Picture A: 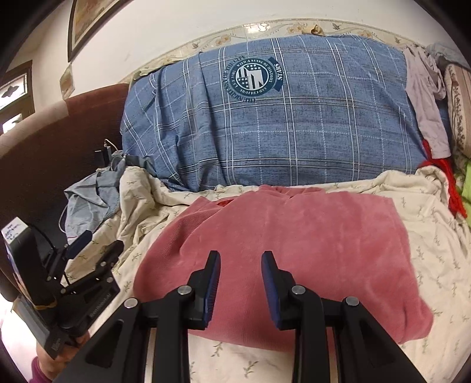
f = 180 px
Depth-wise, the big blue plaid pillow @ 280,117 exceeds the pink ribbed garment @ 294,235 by 14.8 centimetres.
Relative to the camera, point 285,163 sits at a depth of 40.3 centimetres.
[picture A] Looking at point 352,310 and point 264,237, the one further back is point 264,237.
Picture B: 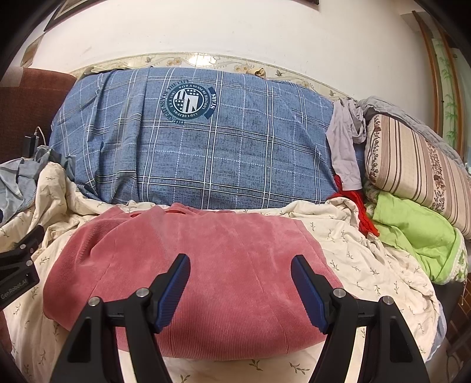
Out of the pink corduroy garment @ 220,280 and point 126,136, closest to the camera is the pink corduroy garment @ 220,280.
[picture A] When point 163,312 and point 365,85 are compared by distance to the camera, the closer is point 163,312.
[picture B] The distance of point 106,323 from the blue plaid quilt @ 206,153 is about 43.7 centimetres.
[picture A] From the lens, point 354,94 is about 30.3 centimetres away.
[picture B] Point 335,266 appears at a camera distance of 30.2 centimetres.
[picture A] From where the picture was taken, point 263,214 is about 28.8 centimetres away.
